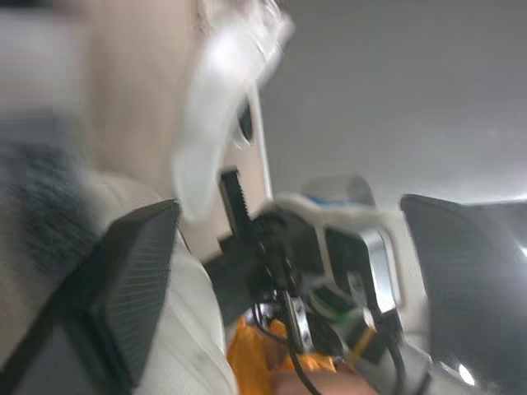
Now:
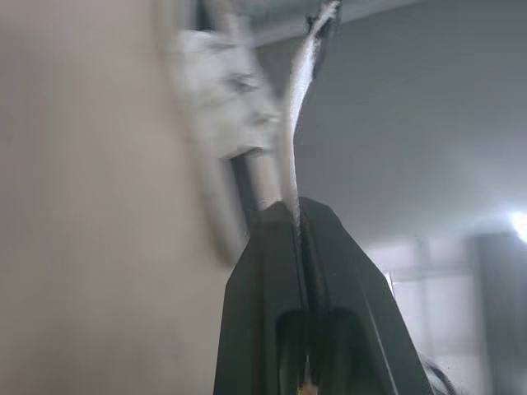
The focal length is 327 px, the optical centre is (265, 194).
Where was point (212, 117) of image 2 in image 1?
out of view
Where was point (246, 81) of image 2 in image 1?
out of view
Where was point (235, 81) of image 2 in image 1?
out of view
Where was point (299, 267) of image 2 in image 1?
on the gripper
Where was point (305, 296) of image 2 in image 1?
on the gripper
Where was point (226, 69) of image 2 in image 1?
out of view
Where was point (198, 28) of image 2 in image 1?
out of view
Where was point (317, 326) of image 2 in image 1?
on the gripper
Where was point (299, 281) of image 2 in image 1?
on the gripper
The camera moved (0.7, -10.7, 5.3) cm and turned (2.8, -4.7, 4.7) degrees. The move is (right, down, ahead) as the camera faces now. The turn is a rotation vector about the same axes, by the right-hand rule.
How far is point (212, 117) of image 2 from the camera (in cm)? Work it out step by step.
Match in image 1: out of view, so can't triangulate
Estimated depth ≈ 27.2 cm
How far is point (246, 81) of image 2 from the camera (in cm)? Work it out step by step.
Match in image 1: out of view, so can't triangulate
Estimated depth ≈ 28.3 cm
